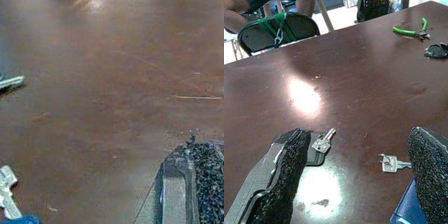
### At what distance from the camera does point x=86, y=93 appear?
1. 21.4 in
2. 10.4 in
2

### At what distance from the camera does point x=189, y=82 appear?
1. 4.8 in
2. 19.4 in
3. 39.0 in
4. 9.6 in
4

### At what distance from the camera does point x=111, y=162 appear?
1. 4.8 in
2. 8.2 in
2

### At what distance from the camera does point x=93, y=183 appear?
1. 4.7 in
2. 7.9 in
2

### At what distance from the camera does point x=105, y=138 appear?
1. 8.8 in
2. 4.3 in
1

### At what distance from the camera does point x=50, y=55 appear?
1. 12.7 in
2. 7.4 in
1

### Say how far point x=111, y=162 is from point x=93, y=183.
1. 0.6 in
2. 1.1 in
1

